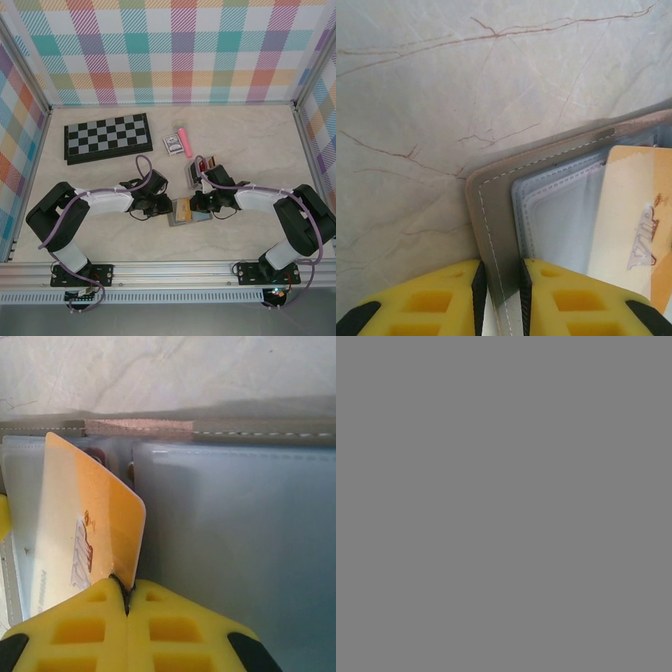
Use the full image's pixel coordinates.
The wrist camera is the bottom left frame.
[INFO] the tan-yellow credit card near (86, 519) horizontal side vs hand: left
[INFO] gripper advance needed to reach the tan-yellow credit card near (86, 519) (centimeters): 2
